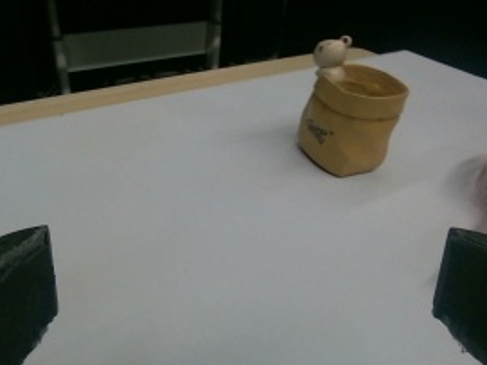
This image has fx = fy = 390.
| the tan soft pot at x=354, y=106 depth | 0.310 meters. |
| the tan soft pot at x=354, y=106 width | 0.075 meters. |
